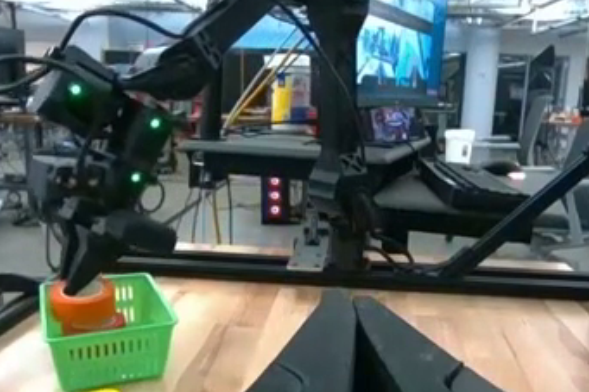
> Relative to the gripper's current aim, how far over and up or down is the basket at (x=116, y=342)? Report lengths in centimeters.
You'd go 17 cm to the left and 20 cm down.
